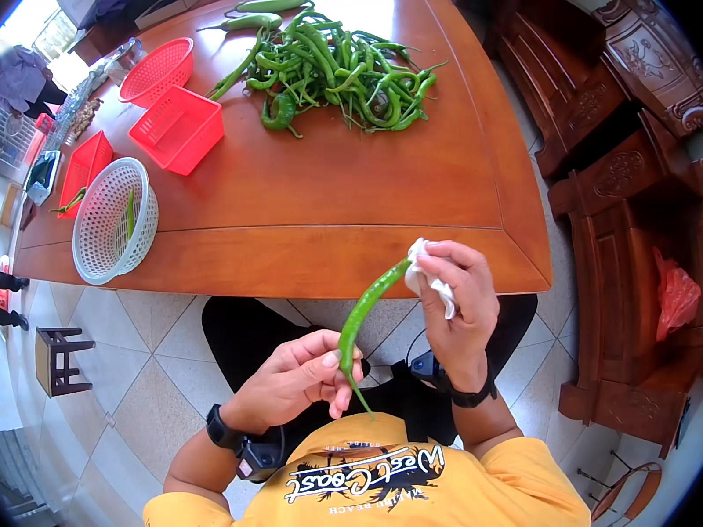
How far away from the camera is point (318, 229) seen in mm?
317

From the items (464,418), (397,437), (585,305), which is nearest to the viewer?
(464,418)

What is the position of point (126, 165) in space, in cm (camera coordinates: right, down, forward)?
(-33.0, -14.6, 27.8)

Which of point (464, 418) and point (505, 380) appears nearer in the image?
point (464, 418)

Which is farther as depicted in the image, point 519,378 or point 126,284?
point 519,378

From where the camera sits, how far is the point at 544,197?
95.9 centimetres

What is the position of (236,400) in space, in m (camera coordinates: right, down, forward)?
(-0.106, 0.129, 0.213)

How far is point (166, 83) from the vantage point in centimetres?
31.5

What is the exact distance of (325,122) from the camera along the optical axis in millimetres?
343

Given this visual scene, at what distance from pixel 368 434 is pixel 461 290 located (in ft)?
0.886

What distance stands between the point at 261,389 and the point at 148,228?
0.833ft

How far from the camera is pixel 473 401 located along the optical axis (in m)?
0.247

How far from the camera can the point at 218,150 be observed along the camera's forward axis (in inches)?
13.43

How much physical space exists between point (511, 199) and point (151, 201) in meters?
0.495

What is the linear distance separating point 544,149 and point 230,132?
1.239 m

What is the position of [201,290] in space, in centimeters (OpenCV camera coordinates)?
(-18.9, 3.5, 30.5)

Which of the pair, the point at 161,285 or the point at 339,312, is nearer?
the point at 161,285

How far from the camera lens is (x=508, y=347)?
17.18 inches

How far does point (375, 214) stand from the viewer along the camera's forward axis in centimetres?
32.2

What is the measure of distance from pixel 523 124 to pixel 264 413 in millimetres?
1587

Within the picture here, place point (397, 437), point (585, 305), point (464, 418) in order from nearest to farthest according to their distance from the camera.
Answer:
point (464, 418) < point (397, 437) < point (585, 305)

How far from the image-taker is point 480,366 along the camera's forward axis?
23.7 cm

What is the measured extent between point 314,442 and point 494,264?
1.180 ft
